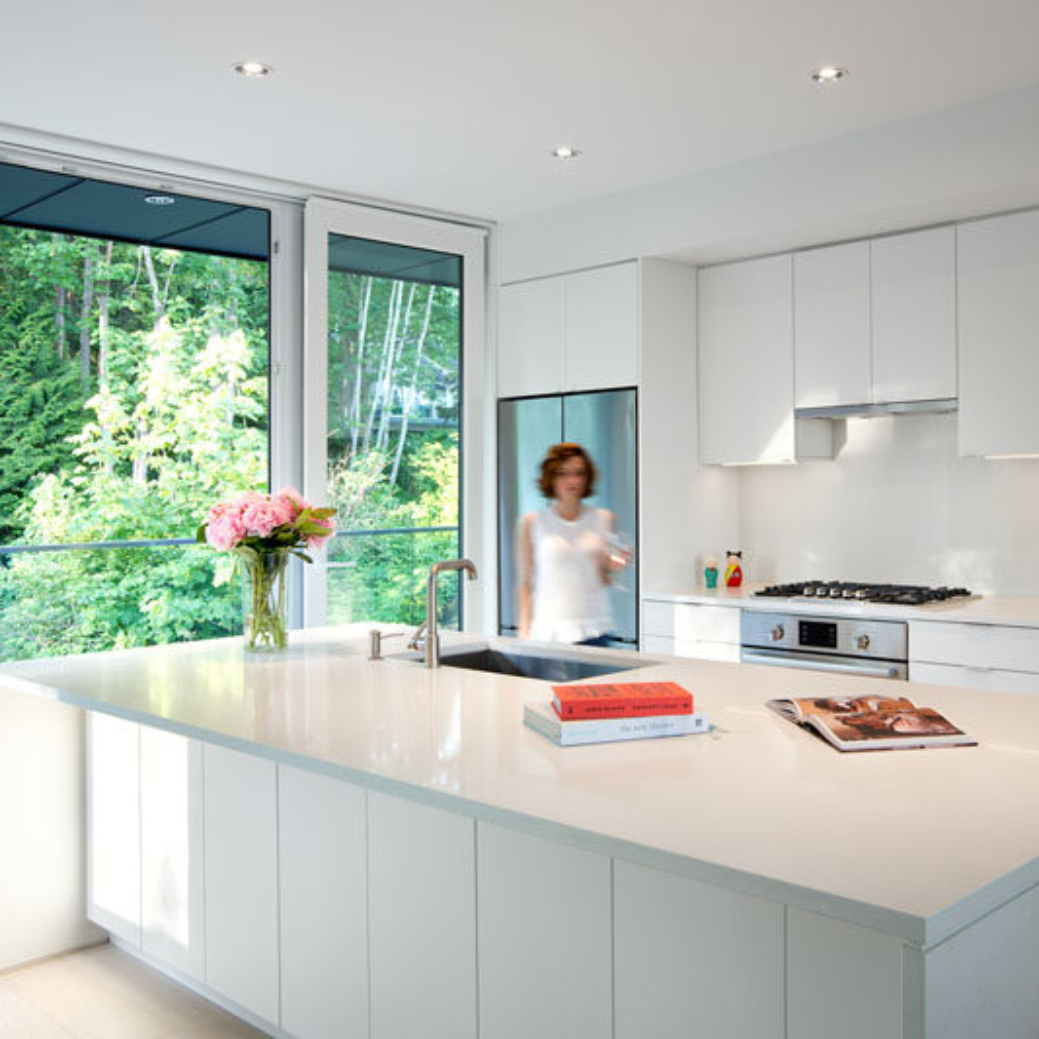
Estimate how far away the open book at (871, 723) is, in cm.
192.5
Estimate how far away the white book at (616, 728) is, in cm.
193.7
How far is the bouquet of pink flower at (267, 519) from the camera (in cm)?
296.1
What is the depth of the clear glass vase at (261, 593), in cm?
306.6
